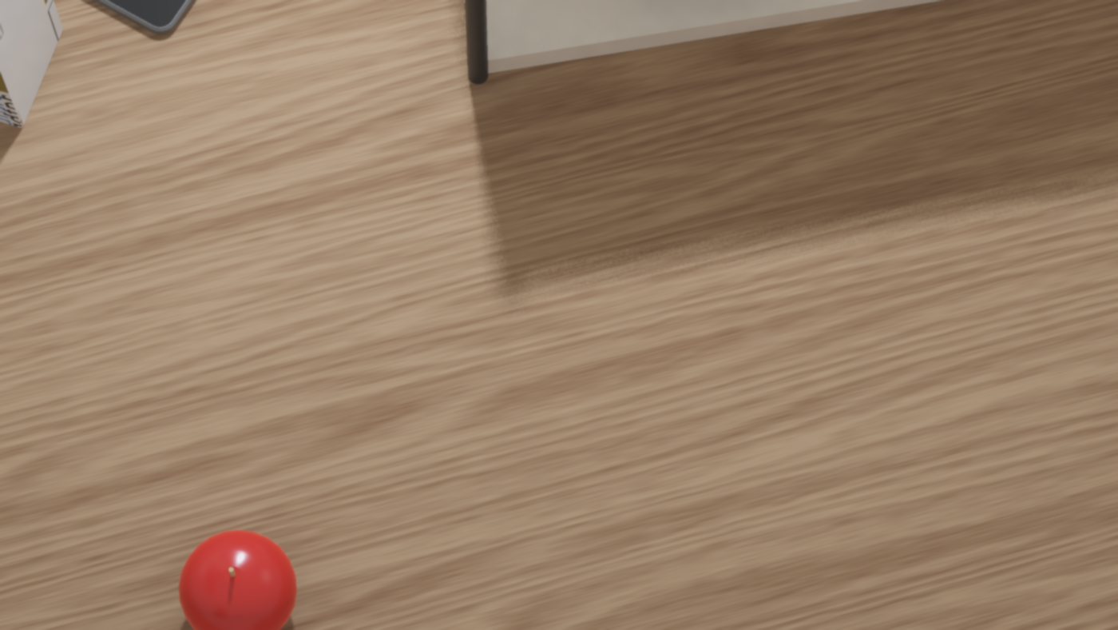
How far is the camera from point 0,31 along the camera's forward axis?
1.648 meters

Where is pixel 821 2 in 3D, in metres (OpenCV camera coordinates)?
(0.155, -0.184, 1.758)

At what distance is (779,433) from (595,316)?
125 millimetres

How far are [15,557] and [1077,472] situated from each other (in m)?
0.596

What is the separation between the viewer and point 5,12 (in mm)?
1648

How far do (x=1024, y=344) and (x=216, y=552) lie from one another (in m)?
0.475

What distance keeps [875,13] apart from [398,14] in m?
0.284

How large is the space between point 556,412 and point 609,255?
0.100 meters

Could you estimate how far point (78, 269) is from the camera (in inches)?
67.46

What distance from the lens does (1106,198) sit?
1736mm

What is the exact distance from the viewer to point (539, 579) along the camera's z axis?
5.424 feet

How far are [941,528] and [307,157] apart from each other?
1.391 ft

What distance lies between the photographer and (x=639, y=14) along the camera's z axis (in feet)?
5.754

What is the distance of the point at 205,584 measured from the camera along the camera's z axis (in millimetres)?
1592

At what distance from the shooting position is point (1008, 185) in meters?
1.738

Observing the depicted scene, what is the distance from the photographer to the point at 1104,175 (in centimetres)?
174.1

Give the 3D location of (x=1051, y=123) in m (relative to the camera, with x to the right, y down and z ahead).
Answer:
(0.289, -0.112, 1.752)

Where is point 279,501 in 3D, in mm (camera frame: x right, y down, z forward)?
(-156, 104, 1667)
